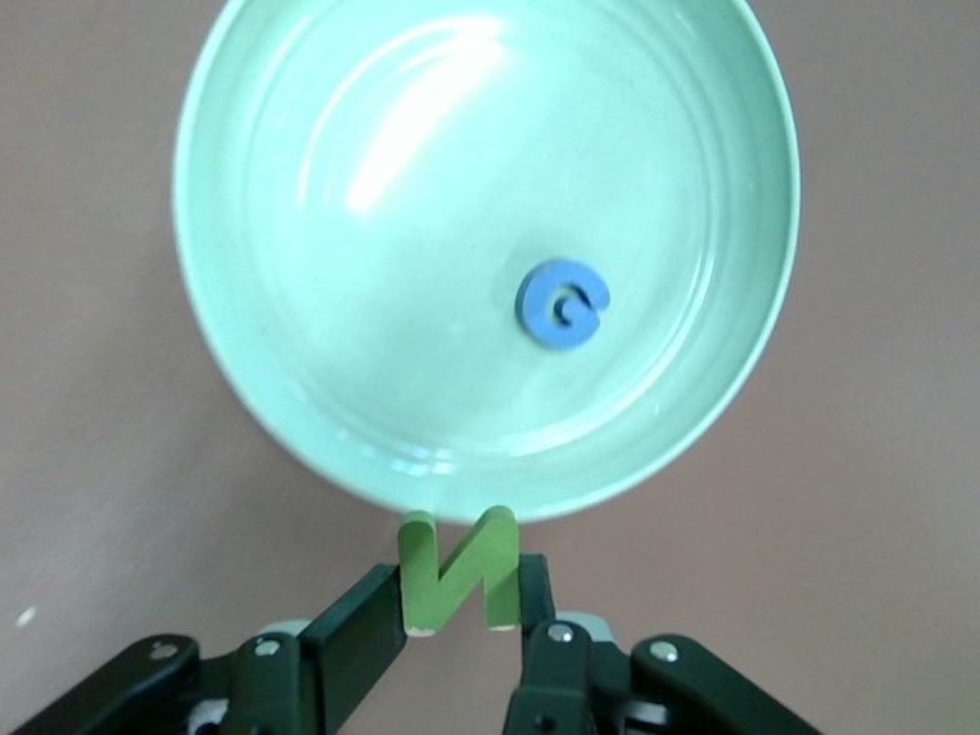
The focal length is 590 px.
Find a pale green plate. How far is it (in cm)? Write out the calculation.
Position in the image: (307, 385)
Opposite edges: (181, 261), (792, 261)
Size in the image = 792 − 181 = 611 px
Physical size ≈ 20.2 cm
Distance = focal length × physical size / size in the image = 590 × 20.2 / 611 = 19.5 cm
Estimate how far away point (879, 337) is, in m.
0.254
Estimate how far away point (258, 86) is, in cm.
17.5
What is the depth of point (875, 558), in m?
0.282
